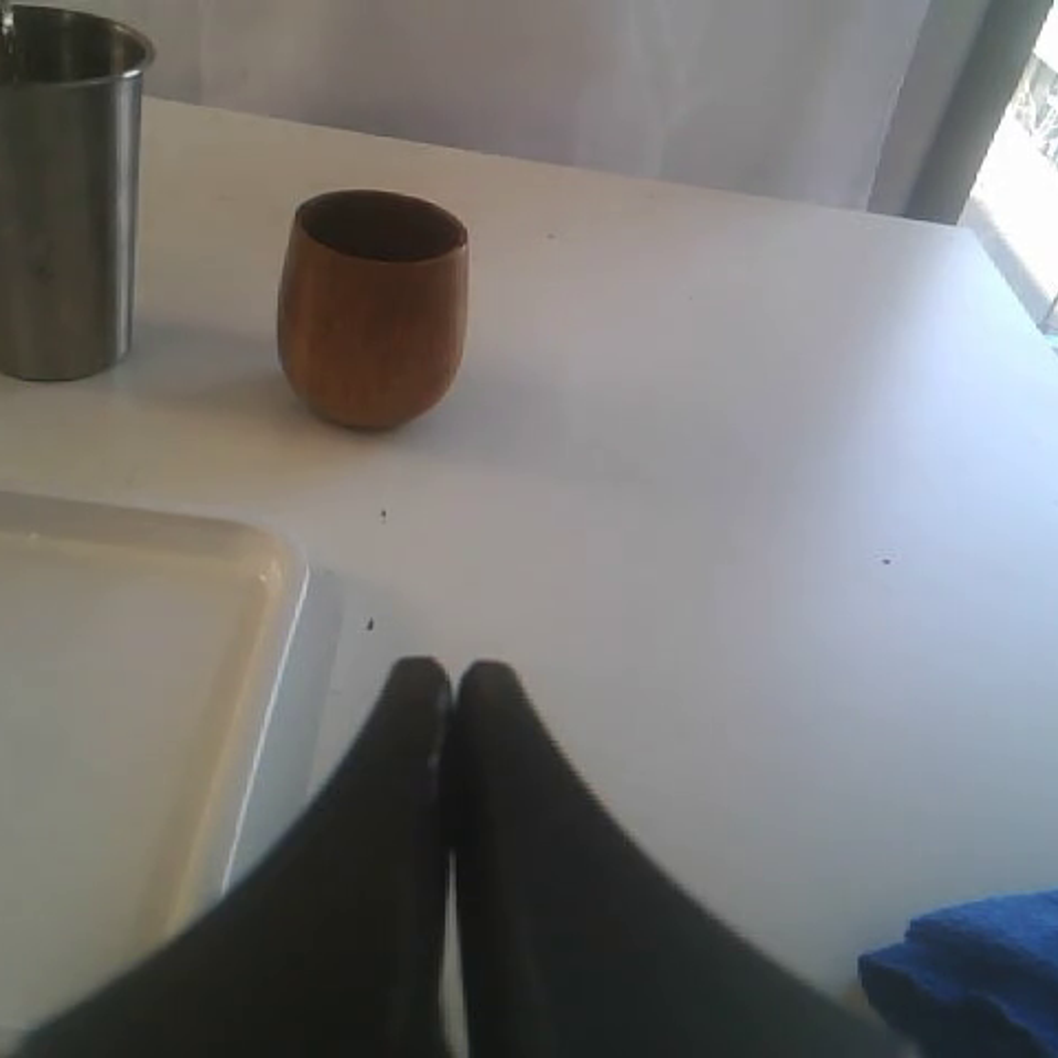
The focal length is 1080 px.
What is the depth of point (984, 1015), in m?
0.24
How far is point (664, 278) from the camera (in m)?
0.60
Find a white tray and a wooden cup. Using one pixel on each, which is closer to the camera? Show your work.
White tray: at (7, 695), depth ~ 31.2 cm
Wooden cup: at (373, 285), depth ~ 39.0 cm
Comparison: 31.2 < 39.0
Closer to the camera: white tray
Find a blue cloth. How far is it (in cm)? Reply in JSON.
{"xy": [1041, 975], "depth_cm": 23.8}
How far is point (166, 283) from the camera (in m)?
0.53
